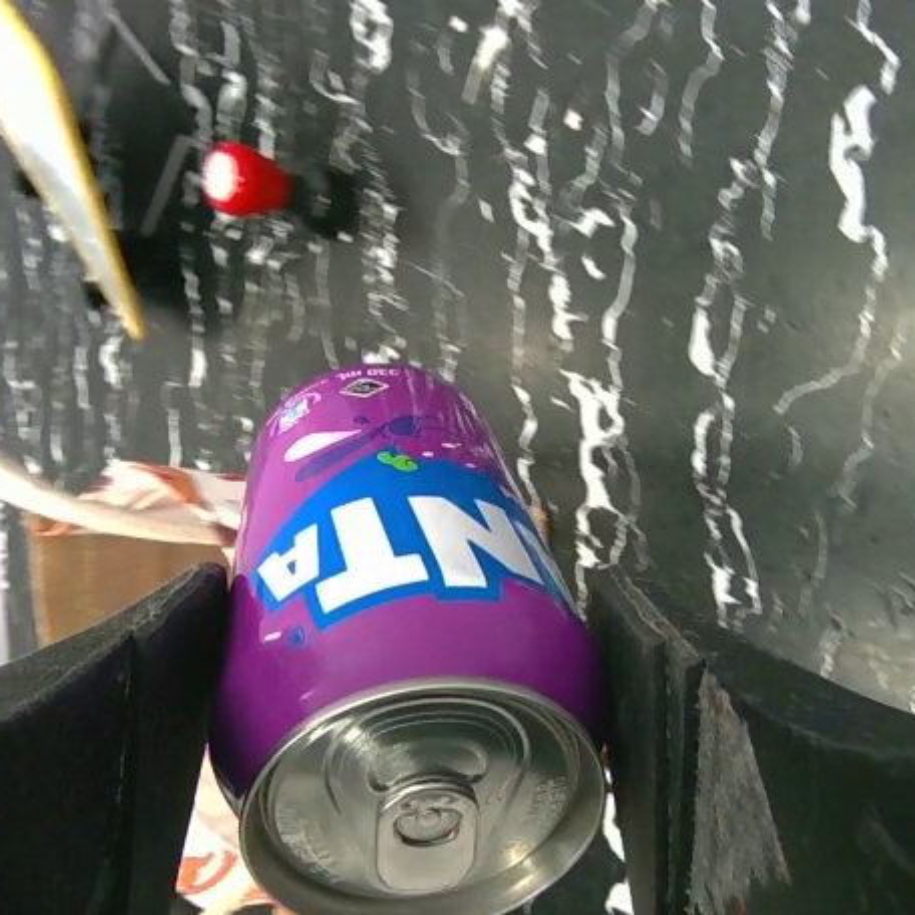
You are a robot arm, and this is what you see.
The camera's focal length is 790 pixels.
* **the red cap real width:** 4cm
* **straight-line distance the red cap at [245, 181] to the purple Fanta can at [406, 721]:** 36cm
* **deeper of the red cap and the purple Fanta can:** The red cap
